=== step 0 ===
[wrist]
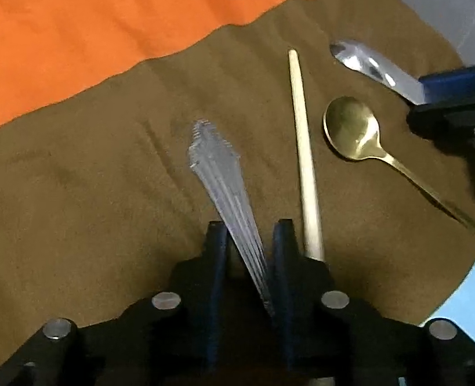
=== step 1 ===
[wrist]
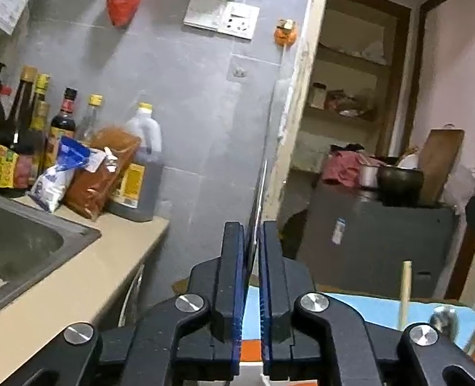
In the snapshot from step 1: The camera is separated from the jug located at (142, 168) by seventy-three centimetres.
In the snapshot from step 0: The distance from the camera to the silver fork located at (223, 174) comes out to fourteen centimetres.
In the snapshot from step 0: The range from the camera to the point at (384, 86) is sixteen centimetres.
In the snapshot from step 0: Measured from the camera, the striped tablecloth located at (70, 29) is seventeen centimetres away.
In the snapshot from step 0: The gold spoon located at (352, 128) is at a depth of fourteen centimetres.
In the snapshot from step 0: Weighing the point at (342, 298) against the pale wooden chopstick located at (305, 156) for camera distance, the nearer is the point at (342, 298).
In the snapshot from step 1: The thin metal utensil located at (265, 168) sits eighty-four centimetres from the camera.
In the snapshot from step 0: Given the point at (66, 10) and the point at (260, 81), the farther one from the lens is the point at (66, 10).
